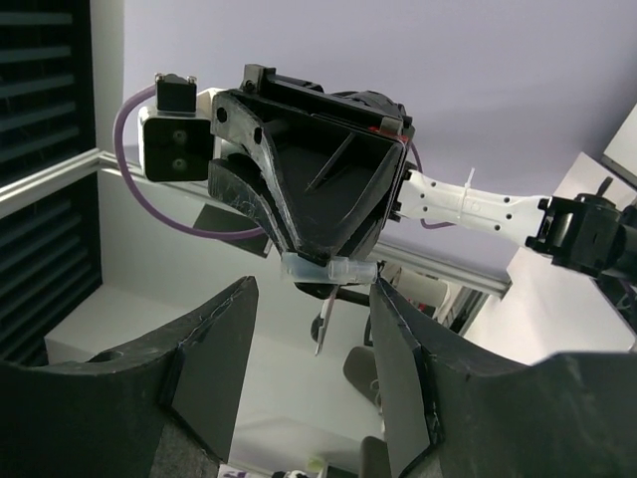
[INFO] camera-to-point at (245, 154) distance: 20.6 cm.
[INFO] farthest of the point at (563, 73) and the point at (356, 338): The point at (356, 338).
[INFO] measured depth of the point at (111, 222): 252.9 cm.
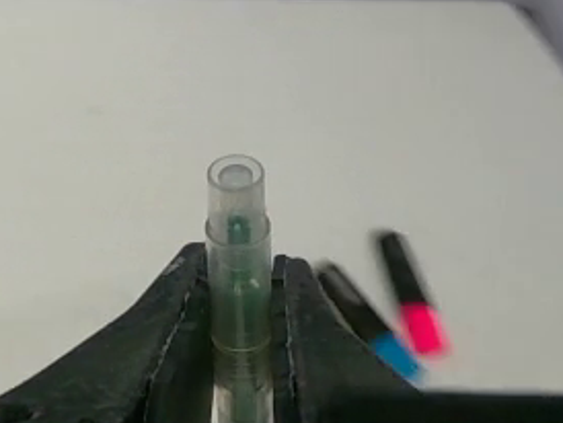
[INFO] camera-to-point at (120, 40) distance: 70.3 cm.
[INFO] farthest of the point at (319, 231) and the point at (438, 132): The point at (438, 132).
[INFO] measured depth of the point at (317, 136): 70.0 cm.
